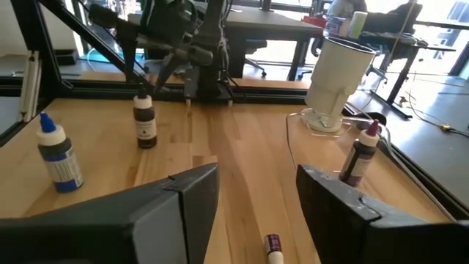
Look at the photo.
**Question:** To tow the small purplish-capped bottle near x=272, y=248 farther from the blue-capped bottle near x=59, y=157, which way should the robot drag it, left or right?
**Answer:** right

**Question:** If motion from the blue-capped bottle near x=59, y=157's position to the small purplish-capped bottle near x=272, y=248's position continued one more equal step, would it end up to the left or right of the small purplish-capped bottle near x=272, y=248?
**Answer:** right

